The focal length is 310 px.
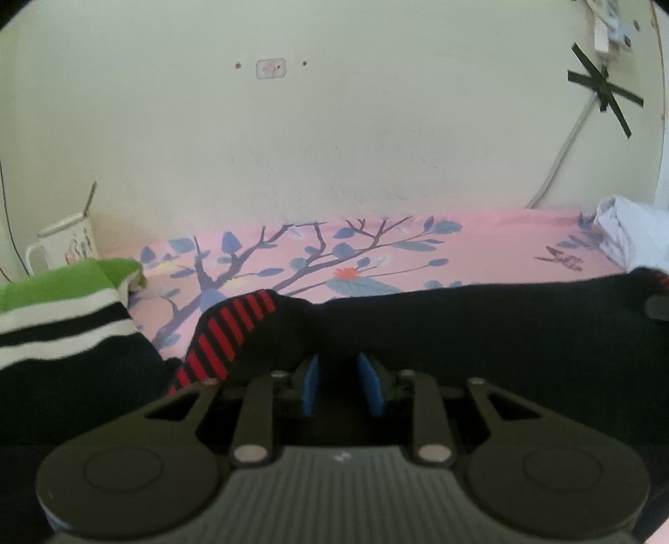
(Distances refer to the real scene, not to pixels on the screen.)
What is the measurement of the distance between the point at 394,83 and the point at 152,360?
36.6cm

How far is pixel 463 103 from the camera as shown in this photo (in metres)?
0.317

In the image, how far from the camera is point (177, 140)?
315 millimetres

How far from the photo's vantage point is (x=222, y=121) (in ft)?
1.022

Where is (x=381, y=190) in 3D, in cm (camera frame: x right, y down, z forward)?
(5.2, -12.7, 37.6)

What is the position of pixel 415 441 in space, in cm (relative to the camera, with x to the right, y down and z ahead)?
(1.7, 3.3, 6.3)

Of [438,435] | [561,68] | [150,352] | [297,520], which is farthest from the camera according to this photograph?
[561,68]

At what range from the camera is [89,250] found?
313mm

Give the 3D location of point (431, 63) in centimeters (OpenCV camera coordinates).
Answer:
(10.9, -27.2, 28.9)

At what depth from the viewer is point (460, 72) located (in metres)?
0.295

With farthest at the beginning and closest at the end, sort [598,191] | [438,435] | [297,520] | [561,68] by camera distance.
[598,191] > [561,68] > [438,435] > [297,520]

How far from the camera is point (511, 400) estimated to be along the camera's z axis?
0.075 meters

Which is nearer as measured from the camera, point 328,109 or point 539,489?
point 539,489

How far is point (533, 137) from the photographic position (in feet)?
1.112

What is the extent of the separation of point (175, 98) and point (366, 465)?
0.407 meters

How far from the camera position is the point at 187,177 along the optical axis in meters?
0.341

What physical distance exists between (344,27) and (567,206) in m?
0.417

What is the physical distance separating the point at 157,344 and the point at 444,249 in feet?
0.991

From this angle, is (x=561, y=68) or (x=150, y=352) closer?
(x=150, y=352)

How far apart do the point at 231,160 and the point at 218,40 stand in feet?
0.517

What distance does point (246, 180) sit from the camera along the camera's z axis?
1.165ft

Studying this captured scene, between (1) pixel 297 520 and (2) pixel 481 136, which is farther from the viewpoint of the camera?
(2) pixel 481 136

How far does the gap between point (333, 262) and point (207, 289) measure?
0.129 metres
